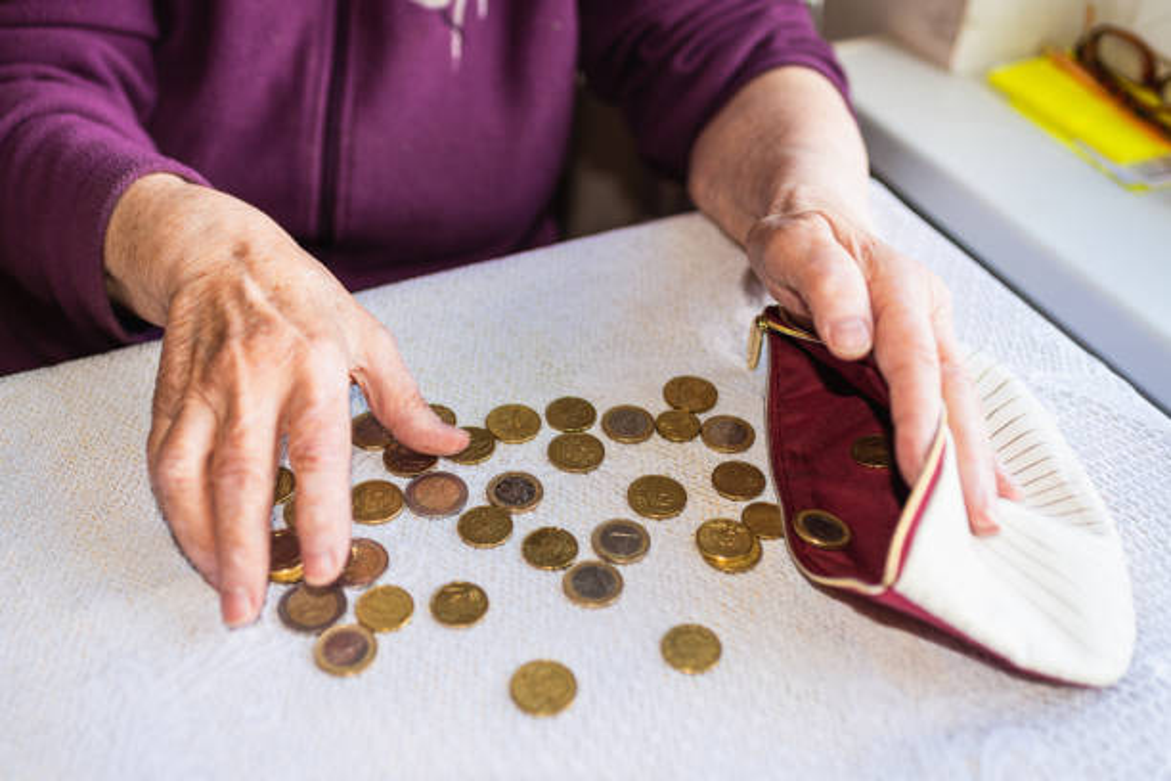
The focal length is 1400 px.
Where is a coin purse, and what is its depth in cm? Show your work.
Location: (925, 521)
Edge pixels: (749, 357), (1131, 647)
Size in pixels = √((1131 - 749)² + (647 - 357)²) = 480 px
Physical size ≈ 18.5 cm
Depth = focal length · physical size / size in pixels = 1400 · 18.5 / 480 = 54.0 cm
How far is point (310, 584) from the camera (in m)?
0.535
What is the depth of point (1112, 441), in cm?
60.3
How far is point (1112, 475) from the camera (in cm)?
58.8
